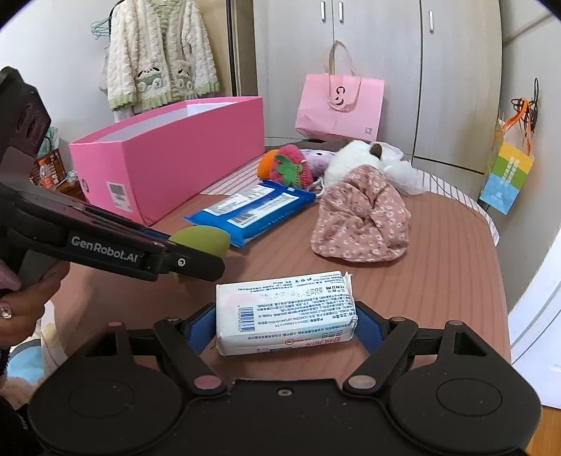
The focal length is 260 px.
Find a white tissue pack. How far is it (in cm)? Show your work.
Location: (302, 310)
Endpoints: (216, 321), (354, 305)
Size in pixels = √((354 − 216)² + (321 − 305)²) = 139 px
Physical size ≈ 6.9 cm
Distance = focal length × physical size / size in pixels = 260 × 6.9 / 139 = 12.9 cm
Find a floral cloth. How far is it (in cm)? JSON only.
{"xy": [363, 222], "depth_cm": 23.4}
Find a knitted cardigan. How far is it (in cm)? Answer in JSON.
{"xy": [160, 62], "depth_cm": 83.8}
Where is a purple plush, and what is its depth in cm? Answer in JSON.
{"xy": [318, 160], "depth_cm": 33.1}
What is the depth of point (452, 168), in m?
0.902
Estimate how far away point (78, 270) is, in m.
0.220
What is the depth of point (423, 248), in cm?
24.5
